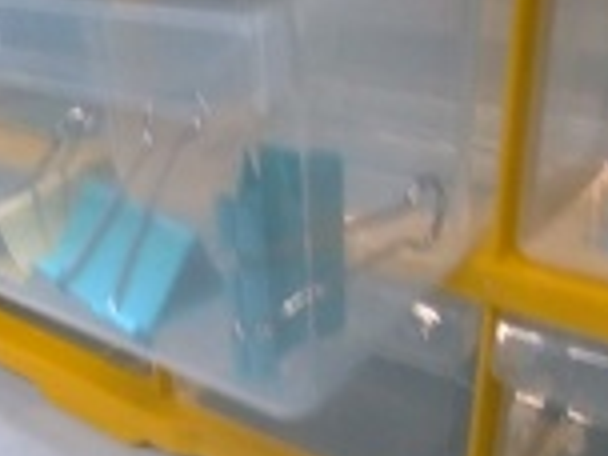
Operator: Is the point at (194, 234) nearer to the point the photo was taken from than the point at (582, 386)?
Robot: yes
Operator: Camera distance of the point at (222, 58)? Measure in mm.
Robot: It's 128 mm away.
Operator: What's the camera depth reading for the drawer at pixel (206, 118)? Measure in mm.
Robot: That's 133 mm.
